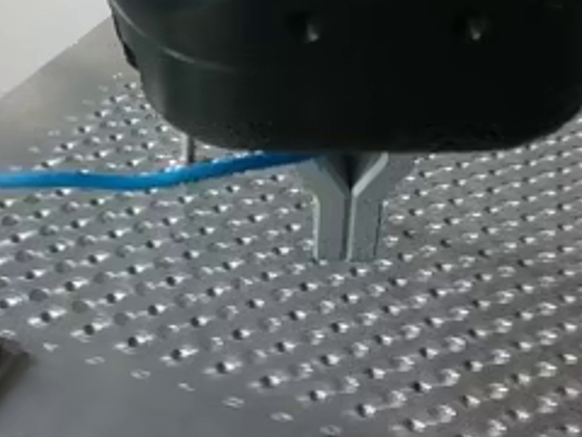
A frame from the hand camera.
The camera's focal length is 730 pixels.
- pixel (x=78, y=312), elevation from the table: 0.0cm
